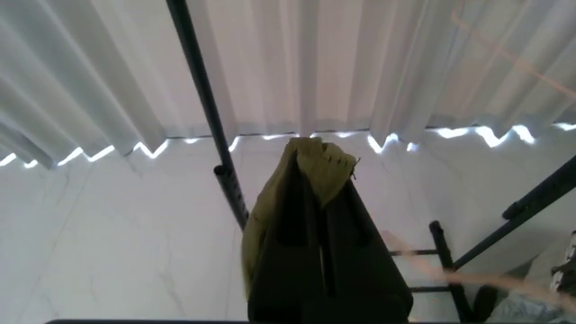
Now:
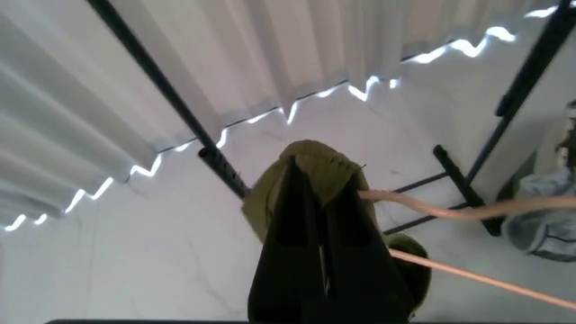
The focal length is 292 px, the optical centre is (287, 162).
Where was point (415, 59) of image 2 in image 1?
[437, 131]
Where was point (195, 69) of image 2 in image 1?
[231, 74]
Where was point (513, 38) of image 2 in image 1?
[533, 141]
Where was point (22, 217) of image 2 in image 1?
[13, 156]
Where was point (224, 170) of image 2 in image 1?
[233, 191]
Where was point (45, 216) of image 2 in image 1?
[36, 162]
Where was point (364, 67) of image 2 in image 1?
[390, 124]
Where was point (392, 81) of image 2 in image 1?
[410, 144]
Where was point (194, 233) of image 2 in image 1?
[176, 228]
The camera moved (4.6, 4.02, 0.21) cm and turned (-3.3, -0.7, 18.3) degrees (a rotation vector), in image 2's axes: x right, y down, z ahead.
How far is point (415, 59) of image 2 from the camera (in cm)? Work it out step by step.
In image 1: (437, 131)
Lens distortion: small
Corrected for the turn = (437, 131) rotated by (3.3, 0.7, -18.3) degrees = (423, 67)
Disparity in x = 423 - 415 = 8 px, too small to triangulate
Depth ~ 150.5 cm
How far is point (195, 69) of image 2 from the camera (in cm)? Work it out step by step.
In image 1: (231, 74)
Lens distortion: small
Corrected for the turn = (231, 74) rotated by (3.3, 0.7, -18.3) degrees = (206, 78)
Disparity in x = 206 - 195 = 11 px
Pixels from centre = 206 - 287 = -81 px
Depth = (focal length * move right - pixels from centre * move ahead) / disparity = (292 * 4.6 - (-81) * 0.21) / 11 = (1343.2 - (-17.01)) / 11 = 1360.21 / 11 = 123.7 cm
